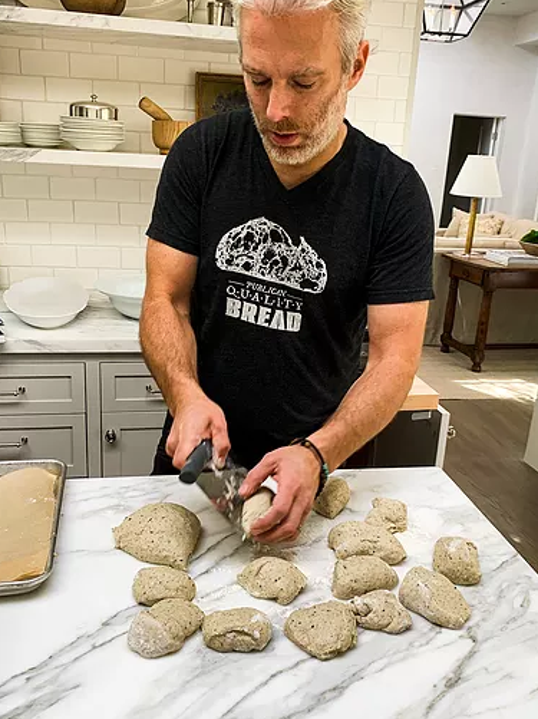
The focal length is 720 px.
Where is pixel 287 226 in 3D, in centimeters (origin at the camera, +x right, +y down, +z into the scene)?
(4, -26, 142)

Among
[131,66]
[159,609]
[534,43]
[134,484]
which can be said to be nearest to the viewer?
[159,609]

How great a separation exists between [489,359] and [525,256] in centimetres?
84

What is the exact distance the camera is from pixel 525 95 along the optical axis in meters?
8.86

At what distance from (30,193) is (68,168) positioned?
0.18 meters

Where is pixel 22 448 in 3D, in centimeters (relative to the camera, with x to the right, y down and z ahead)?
(-86, 31, 251)

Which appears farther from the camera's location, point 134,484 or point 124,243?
point 124,243

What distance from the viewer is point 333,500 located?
1248 mm

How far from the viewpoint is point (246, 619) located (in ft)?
3.04

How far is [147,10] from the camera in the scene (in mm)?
2657

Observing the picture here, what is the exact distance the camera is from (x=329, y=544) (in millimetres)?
1155

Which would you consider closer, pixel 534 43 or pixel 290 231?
pixel 290 231

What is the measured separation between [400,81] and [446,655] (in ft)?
8.35

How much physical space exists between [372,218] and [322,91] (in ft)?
0.92

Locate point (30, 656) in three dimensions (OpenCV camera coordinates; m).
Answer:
(-0.29, 0.37, 0.89)

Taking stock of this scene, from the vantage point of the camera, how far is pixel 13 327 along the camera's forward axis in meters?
2.47

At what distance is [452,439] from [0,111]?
279 centimetres

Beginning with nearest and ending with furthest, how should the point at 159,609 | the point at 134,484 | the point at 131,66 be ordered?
the point at 159,609
the point at 134,484
the point at 131,66

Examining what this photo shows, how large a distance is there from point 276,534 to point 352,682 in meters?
0.25

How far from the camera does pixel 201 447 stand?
110 cm

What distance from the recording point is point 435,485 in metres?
1.37

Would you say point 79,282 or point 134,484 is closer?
point 134,484

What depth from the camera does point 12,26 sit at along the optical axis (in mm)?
2500
